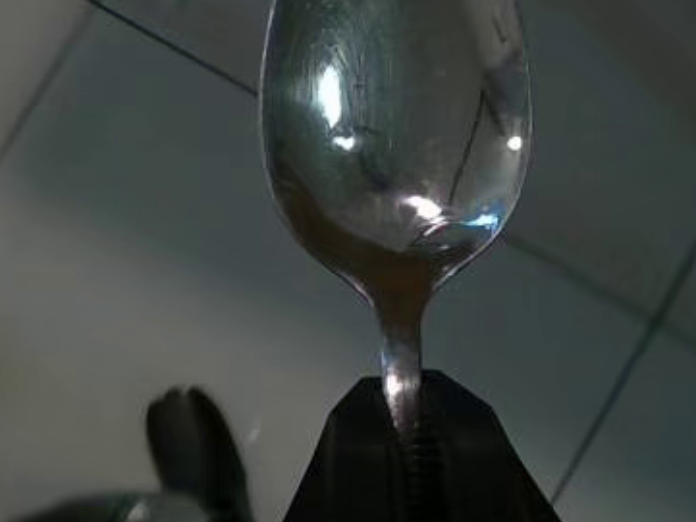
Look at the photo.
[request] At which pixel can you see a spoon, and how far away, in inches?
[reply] (x=394, y=70), 4.6 inches
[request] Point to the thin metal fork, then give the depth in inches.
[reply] I can't spot any thin metal fork.
